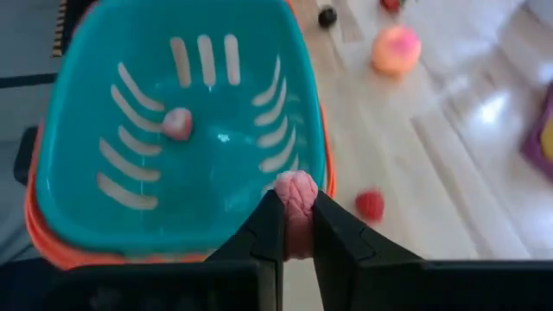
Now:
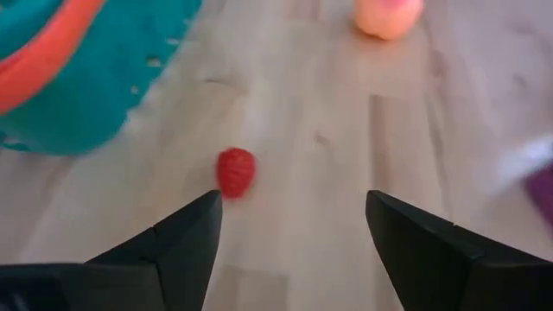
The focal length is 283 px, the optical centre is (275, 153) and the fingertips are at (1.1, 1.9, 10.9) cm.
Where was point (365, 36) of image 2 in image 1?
[385, 75]
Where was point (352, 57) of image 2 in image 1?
[384, 93]
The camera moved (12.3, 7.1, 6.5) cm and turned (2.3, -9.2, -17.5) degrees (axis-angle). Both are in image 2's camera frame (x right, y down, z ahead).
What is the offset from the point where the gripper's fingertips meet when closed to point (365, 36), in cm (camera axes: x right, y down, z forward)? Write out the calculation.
Same point in image 1: (385, 75)
Lens distortion: small
Corrected for the turn = (385, 75) rotated by (-2.3, 9.2, 17.5) degrees = (458, 127)
Disparity in x = 458 - 365 = 93 px
Pixels from centre = 458 - 275 = 183 px
Depth = (focal length × move right - pixels from centre × move ahead) / disparity = (283 × 12.3 - 183 × 6.5) / 93 = (3480.9 - 1189.5) / 93 = 2291.4 / 93 = 24.6 cm
Right of the camera = (x - centre x) × depth / focal length = (365 - 275) × 24.6 / 283 = 7.8 cm
Down from the camera = (y - centre y) × depth / focal length = (36 - 153) × 24.6 / 283 = -10.2 cm
Offset = (right, down, depth) - fingertips = (7.8, -10.2, 24.6) - (1.1, 1.9, 10.9) = (6.7, -12.1, 13.7) cm
Between the fingers? no
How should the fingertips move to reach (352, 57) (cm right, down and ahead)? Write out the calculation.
Same point in image 1: (384, 93)
Lens distortion: small
Corrected for the turn = (384, 93) rotated by (-2.3, 9.2, 17.5) degrees = (451, 146)
Disparity in x = 451 - 352 = 99 px
Pixels from centre = 451 - 275 = 176 px
Depth = (focal length × move right - pixels from centre × move ahead) / disparity = (283 × 12.3 - 176 × 6.5) / 99 = (3480.9 - 1144) / 99 = 2336.9 / 99 = 23.6 cm
Right of the camera = (x - centre x) × depth / focal length = (352 - 275) × 23.6 / 283 = 6.4 cm
Down from the camera = (y - centre y) × depth / focal length = (57 - 153) × 23.6 / 283 = -8.0 cm
Offset = (right, down, depth) - fingertips = (6.4, -8.0, 23.6) - (1.1, 1.9, 10.9) = (5.3, -9.9, 12.7) cm
Between the fingers? no
